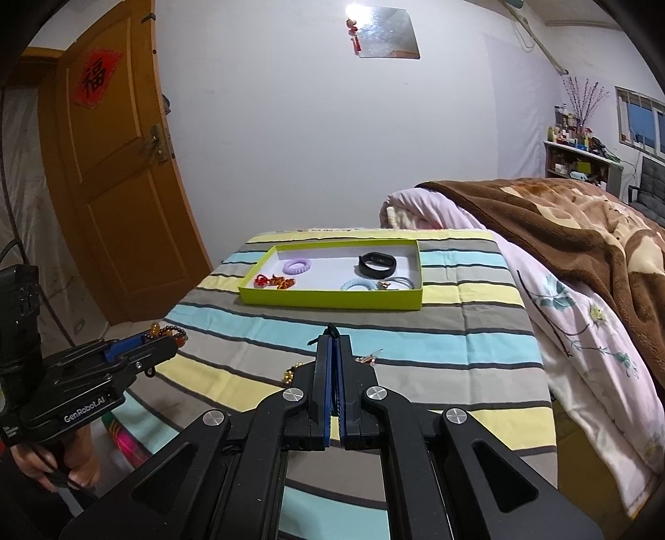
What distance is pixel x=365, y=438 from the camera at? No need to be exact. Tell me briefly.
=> The estimated depth of pixel x=365, y=438 from the camera is 6 cm.
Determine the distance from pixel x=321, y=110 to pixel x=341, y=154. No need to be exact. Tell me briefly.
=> Pixel x=321, y=110 and pixel x=341, y=154 sit about 28 cm from each other.
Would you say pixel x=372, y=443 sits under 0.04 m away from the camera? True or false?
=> false
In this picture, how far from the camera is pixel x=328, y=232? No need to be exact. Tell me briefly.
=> From the lens, pixel x=328, y=232 is about 60 cm away.
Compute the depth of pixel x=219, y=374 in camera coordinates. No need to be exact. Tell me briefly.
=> The camera sees pixel x=219, y=374 at a depth of 29 cm.
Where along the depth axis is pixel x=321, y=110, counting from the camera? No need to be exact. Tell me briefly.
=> From where the picture was taken, pixel x=321, y=110 is about 117 cm away.
